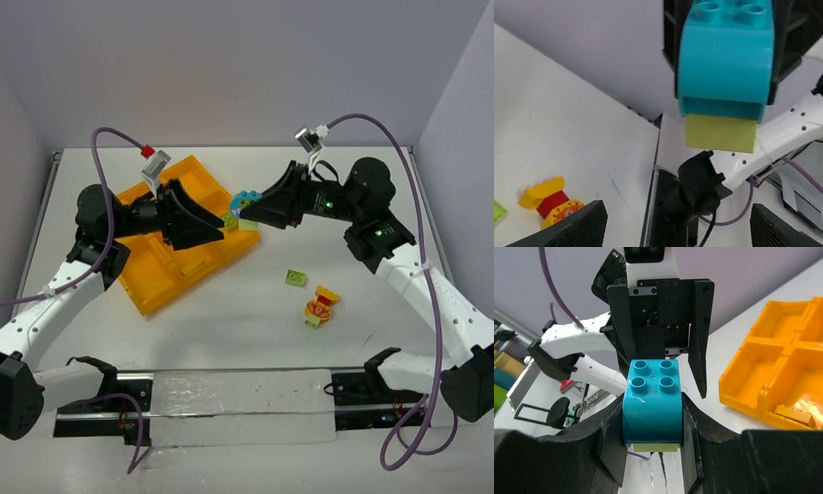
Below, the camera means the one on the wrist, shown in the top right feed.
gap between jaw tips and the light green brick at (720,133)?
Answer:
39mm.
